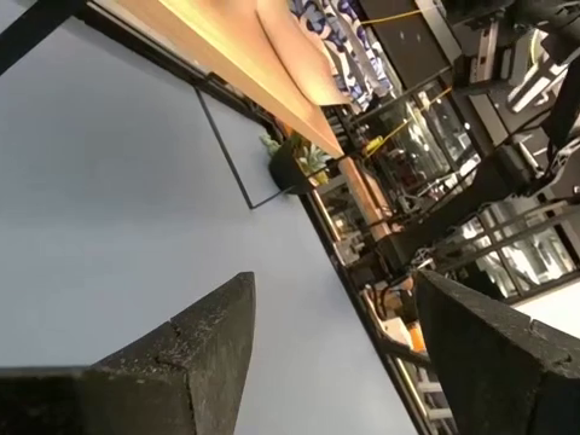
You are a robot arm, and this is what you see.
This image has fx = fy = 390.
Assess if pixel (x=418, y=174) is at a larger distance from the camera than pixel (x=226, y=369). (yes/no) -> yes
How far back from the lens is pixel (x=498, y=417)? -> 67 mm
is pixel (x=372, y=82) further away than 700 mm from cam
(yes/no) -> no
